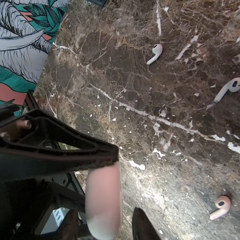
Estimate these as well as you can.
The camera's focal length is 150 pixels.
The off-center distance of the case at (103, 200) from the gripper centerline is 0.1 cm to the right.
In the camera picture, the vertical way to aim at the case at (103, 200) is up.
